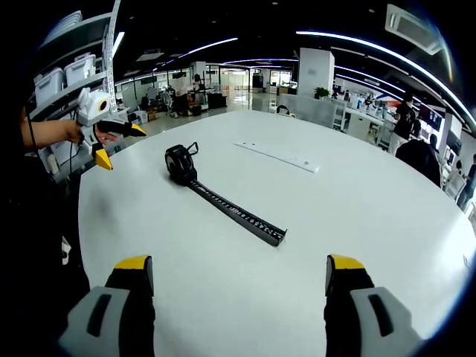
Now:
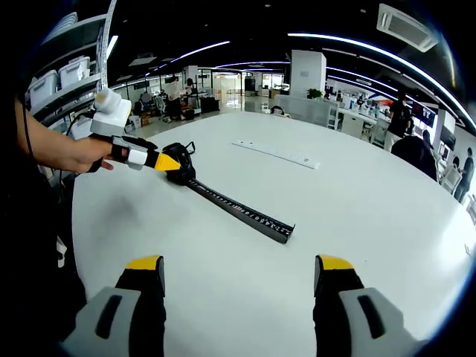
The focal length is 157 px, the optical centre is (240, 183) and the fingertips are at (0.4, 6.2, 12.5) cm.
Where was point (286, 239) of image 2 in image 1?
[278, 243]
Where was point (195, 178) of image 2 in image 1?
[196, 179]
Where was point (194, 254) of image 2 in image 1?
[191, 254]
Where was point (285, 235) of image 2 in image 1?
[277, 239]
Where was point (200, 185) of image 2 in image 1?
[201, 186]
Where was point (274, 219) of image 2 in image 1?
[268, 223]
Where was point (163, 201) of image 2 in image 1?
[165, 202]
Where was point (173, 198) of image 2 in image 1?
[175, 199]
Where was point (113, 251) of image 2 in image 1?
[116, 247]
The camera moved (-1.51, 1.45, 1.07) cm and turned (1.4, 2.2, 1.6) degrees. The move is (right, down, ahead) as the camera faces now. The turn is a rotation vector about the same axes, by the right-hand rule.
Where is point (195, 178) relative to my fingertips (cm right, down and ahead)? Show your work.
Same point in image 1: (196, 179)
Lens distortion: small
With the camera's turn undone = (196, 179) rotated by (-1.4, -2.2, -1.6) degrees = (189, 184)
Shift in x = 189 - 195 = -6 px, too small to triangulate
Depth ≈ 35.3 cm
Right of the camera ≈ -10.4 cm
Down from the camera ≈ -1.3 cm
From the fingertips = (right, down, depth) - fingertips = (-10.4, -1.3, 35.3) - (0.4, 6.2, 12.5) = (-10.8, -7.5, 22.8) cm
Between the fingers? no
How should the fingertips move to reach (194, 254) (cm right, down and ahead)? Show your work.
Same point in image 1: (191, 254)
Lens distortion: too large to triangulate
Depth ≈ 20.4 cm
Right of the camera ≈ -6.6 cm
Down from the camera ≈ 10.3 cm
From the fingertips = (right, down, depth) - fingertips = (-6.6, 10.3, 20.4) - (0.4, 6.2, 12.5) = (-7.0, 4.1, 7.9) cm
Between the fingers? no
